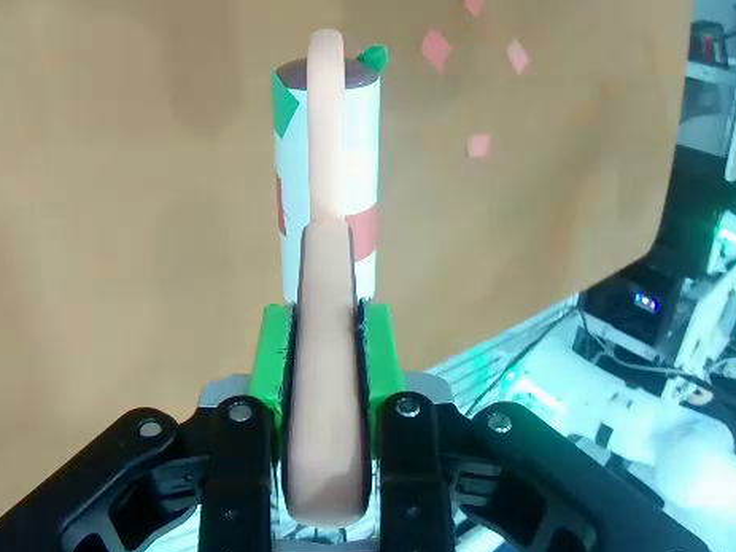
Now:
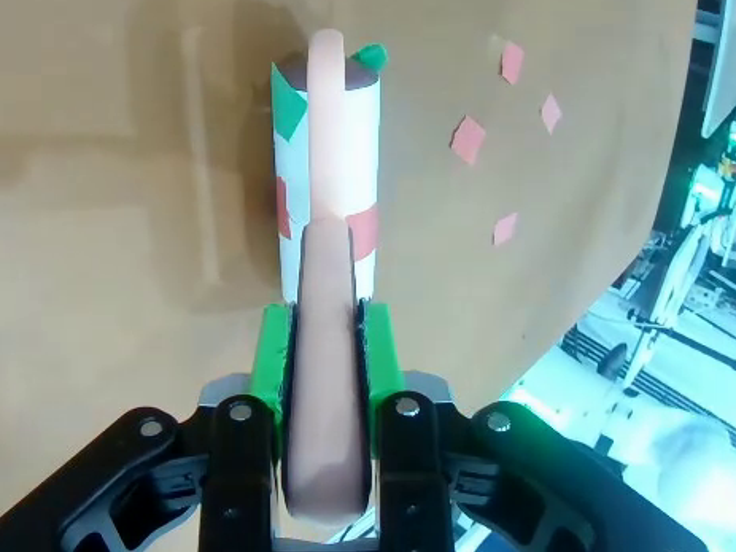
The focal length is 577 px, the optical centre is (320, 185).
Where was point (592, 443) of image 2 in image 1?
[592, 433]
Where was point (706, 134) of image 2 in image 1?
[730, 178]
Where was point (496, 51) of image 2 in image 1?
out of view
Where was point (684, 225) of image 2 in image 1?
[710, 271]
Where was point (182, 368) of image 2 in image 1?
[200, 147]
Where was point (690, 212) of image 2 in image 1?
[715, 257]
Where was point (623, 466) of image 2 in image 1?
[625, 462]
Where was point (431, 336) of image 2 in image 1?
[410, 219]
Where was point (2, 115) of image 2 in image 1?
out of view
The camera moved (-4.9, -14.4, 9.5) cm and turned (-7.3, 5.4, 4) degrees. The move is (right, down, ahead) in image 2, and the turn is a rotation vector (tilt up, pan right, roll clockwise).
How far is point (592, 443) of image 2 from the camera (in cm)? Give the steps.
Match in image 1: (592, 433)
Lens distortion: too large to triangulate
Estimated depth ≈ 76.6 cm
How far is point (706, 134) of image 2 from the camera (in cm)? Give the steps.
Match in image 1: (730, 178)
Lens distortion: too large to triangulate
Estimated depth ≈ 143.2 cm
